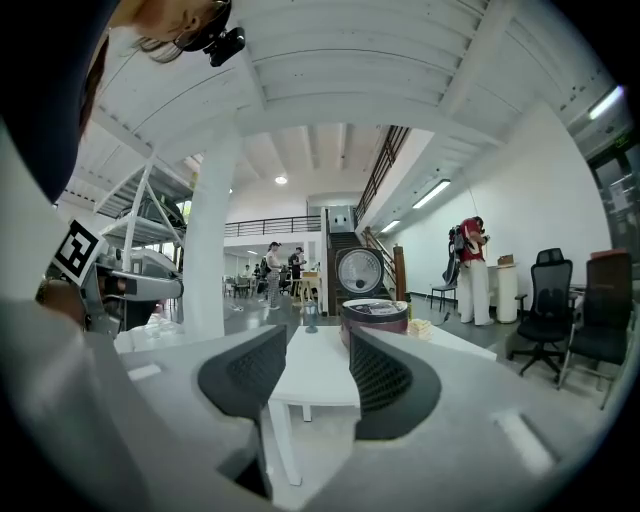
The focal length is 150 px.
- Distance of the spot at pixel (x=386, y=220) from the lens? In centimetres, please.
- 474.6 cm
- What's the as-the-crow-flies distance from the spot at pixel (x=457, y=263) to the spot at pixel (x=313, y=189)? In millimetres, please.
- 6602 mm
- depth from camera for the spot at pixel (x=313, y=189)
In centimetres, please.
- 698.5 cm
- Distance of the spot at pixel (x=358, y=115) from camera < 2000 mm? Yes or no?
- Yes
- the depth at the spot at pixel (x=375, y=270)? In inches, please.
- 30.9 in
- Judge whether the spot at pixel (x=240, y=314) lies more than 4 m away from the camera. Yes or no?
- No
